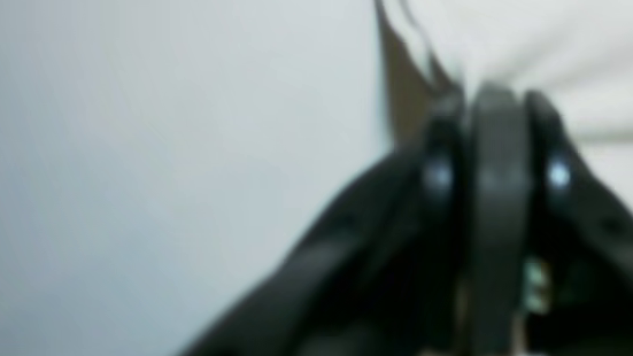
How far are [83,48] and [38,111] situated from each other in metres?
0.019

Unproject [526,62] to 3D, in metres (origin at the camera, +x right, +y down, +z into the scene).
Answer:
(0.053, -0.029, 0.151)

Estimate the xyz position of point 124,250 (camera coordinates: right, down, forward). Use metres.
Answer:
(-0.047, 0.019, 0.178)

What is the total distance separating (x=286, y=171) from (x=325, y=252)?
0.085 meters

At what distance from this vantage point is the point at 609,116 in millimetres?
153

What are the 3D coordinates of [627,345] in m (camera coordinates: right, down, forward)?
(0.037, 0.020, 0.069)

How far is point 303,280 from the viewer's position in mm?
79

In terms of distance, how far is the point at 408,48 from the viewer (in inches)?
6.09

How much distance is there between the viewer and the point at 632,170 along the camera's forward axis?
0.156m

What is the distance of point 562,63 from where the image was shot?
0.495 feet

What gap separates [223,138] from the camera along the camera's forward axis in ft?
0.549

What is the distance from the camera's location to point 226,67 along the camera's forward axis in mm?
162

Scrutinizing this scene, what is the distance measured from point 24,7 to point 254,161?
61mm

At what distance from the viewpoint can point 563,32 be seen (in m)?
0.150

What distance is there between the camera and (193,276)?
0.585ft

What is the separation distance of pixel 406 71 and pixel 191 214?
6.6cm

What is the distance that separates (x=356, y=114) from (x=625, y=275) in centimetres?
10.0
